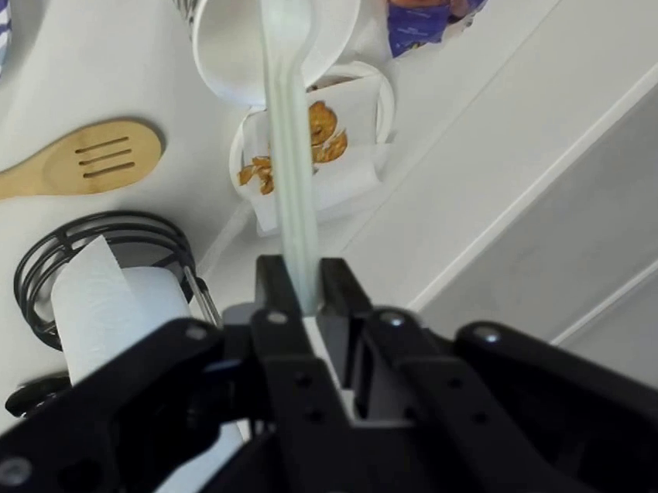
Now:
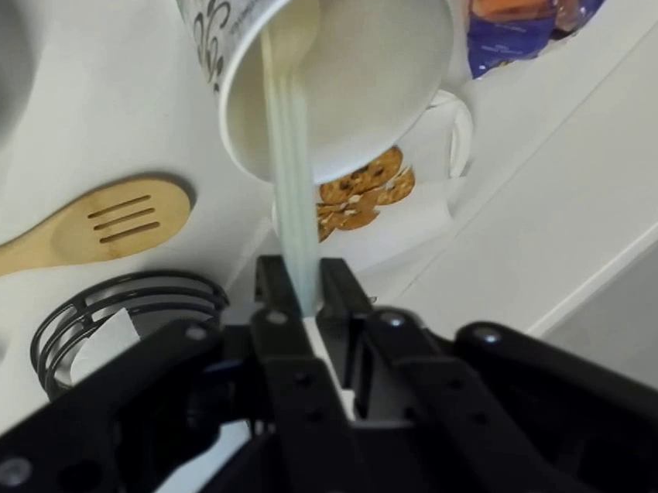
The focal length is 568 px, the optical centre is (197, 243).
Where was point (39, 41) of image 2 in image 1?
out of view
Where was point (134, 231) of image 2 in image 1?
[112, 169]
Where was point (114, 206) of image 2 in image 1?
[98, 144]
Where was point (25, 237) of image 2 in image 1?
[20, 167]
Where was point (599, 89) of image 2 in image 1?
[495, 78]
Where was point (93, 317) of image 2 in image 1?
[72, 246]
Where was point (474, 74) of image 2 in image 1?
[393, 54]
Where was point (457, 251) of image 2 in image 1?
[385, 216]
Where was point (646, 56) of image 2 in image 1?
[530, 52]
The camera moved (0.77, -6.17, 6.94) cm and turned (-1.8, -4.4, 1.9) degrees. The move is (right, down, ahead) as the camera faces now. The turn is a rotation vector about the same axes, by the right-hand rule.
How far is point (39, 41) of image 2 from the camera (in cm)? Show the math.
In image 1: out of view, so can't triangulate
Depth by eye ≈ 26.8 cm
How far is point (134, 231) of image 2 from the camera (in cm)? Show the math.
In image 1: (112, 169)
Lens distortion: small
Without the rotation = (112, 169) rotated by (1.8, 4.4, -1.9) degrees = (153, 154)
Shift in y = 154 - 231 = -77 px
Pixels from centre = 154 - 243 = -89 px
Depth = (focal length * move down - pixels from centre * move ahead) / shift = (568 * (-6.17) - (-89) * 6.94) / (-77) = (-3504.56 - (-617.66)) / (-77) = -2886.9 / (-77) = 37.5 cm
